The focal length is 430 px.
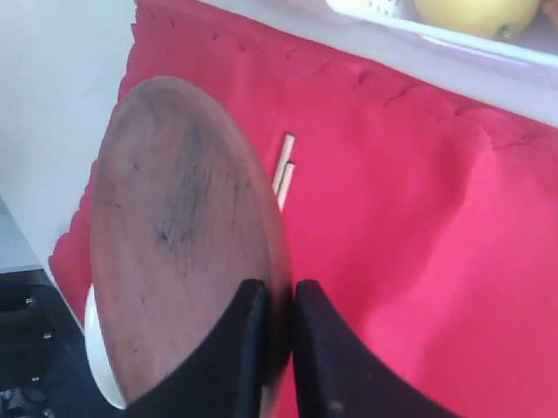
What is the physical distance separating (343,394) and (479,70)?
224 millimetres

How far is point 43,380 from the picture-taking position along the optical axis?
1.826 feet

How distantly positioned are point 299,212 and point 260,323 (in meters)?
0.226

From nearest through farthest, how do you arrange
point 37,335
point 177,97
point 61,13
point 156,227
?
point 177,97 < point 156,227 < point 37,335 < point 61,13

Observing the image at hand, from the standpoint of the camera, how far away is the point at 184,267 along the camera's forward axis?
6.41 inches

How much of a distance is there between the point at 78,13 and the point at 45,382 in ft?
1.619

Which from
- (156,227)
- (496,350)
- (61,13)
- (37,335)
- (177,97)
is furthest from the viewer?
(61,13)

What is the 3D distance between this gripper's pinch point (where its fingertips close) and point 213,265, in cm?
3.4

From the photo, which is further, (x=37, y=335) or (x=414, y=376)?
(x=37, y=335)

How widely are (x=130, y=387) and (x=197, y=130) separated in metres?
0.115

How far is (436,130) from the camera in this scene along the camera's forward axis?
0.246 m

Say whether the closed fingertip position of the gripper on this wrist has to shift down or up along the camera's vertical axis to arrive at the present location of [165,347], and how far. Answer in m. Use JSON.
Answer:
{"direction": "down", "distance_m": 0.030}

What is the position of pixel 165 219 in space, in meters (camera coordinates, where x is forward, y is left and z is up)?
(0.172, 0.045, -0.011)

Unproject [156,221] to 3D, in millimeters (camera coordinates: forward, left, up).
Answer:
(177, 50, -12)

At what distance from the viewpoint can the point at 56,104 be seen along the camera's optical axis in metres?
0.635

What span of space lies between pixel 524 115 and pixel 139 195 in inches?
7.64

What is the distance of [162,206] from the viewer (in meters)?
0.172

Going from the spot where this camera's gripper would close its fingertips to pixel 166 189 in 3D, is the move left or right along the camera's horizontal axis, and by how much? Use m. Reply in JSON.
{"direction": "left", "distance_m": 0.043}

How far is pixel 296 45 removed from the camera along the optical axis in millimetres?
319

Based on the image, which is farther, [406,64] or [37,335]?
[37,335]

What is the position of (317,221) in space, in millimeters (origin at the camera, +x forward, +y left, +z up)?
(308, -29, -21)

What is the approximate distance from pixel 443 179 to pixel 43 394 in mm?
570

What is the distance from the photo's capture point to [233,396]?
65mm

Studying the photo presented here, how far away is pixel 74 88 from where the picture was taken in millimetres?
598

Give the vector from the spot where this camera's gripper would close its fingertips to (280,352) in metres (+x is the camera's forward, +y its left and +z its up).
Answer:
(-0.019, -0.001, -0.006)

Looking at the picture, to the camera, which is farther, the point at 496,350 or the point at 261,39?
the point at 261,39

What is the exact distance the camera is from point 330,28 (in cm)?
30.8
